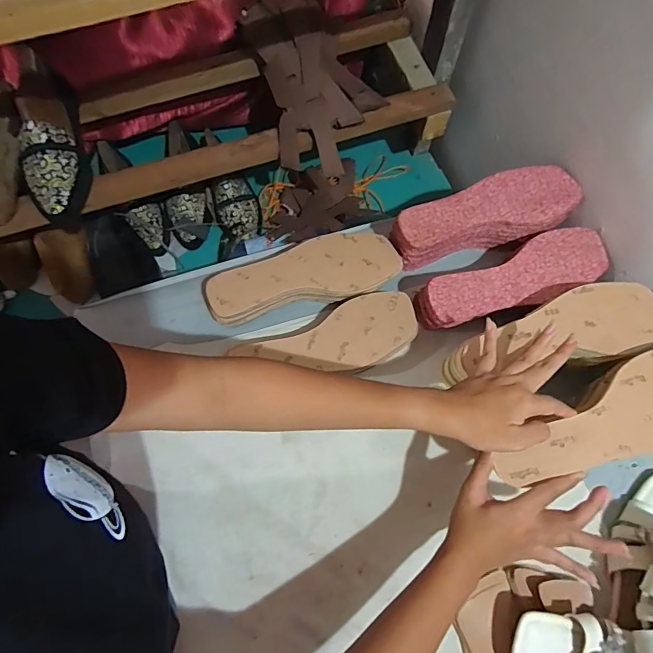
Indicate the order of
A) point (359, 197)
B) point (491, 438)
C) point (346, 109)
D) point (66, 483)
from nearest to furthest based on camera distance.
point (66, 483), point (491, 438), point (346, 109), point (359, 197)

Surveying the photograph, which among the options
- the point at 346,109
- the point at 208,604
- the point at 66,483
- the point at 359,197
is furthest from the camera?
the point at 359,197

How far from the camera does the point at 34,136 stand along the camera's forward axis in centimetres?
54.1

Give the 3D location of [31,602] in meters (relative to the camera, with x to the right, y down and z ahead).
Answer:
(-0.135, 0.126, 0.199)

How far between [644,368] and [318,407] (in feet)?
1.087

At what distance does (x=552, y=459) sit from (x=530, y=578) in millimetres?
168

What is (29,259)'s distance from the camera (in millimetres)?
746

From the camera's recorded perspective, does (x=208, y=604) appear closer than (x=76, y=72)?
Yes

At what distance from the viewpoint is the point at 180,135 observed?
81.7 cm

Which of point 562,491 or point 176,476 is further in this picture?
point 176,476

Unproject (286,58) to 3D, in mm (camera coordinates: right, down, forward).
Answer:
(-59, -395, 643)

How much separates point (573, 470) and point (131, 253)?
28.44 inches

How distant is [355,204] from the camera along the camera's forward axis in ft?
2.607

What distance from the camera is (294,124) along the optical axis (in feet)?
2.064

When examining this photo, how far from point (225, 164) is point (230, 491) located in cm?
44.3

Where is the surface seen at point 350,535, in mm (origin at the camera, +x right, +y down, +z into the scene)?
(28, 240, 502)

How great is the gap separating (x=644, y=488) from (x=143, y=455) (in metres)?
0.585

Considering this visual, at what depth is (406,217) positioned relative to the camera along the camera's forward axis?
0.557 m

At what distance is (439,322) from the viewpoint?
0.533m

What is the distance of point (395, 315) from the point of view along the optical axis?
1.837 feet

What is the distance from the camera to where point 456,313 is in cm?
52.5

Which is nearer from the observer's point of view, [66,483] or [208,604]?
[66,483]

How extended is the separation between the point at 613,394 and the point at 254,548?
1.352ft
